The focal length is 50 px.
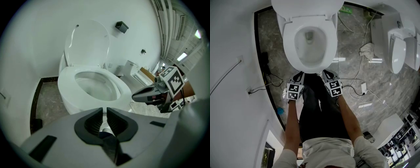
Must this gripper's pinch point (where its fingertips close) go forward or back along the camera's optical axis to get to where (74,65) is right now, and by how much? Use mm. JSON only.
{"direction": "forward", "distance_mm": 226}

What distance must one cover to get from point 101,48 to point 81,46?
0.578 feet

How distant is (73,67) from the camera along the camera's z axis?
288mm

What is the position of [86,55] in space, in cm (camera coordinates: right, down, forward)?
(-15.5, -23.0, 36.6)

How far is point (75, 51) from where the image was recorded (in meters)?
0.30

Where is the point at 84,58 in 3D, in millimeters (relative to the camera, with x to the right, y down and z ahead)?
(-171, -206, 369)

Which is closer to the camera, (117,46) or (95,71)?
(95,71)

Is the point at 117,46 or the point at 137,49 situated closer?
the point at 117,46

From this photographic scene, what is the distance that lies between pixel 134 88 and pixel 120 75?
65.6 centimetres

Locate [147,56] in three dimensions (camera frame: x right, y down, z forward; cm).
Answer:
(173.9, -108.6, 148.7)

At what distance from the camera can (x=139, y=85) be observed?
2.634 ft

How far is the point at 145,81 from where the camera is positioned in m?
0.75

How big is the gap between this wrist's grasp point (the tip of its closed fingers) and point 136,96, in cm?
11.6

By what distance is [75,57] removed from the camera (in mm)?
324

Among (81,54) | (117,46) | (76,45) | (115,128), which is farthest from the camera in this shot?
(117,46)

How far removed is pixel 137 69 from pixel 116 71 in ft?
1.77

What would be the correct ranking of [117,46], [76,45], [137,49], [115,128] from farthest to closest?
1. [137,49]
2. [117,46]
3. [76,45]
4. [115,128]

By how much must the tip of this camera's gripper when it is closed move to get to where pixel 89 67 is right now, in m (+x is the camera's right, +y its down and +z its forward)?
(-0.133, -0.175, 0.266)

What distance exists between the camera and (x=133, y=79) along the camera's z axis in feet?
2.91

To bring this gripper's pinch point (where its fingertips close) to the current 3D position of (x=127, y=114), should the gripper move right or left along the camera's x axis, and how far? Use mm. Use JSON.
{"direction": "right", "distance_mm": 29}

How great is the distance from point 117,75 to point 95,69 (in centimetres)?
110.3

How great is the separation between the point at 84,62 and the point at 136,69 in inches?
42.12

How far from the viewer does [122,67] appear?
123.2 centimetres

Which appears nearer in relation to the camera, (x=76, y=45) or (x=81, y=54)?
(x=76, y=45)

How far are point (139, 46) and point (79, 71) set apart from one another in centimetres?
149.5

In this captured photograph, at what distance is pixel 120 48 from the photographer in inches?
31.89

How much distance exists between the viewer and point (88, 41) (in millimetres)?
313
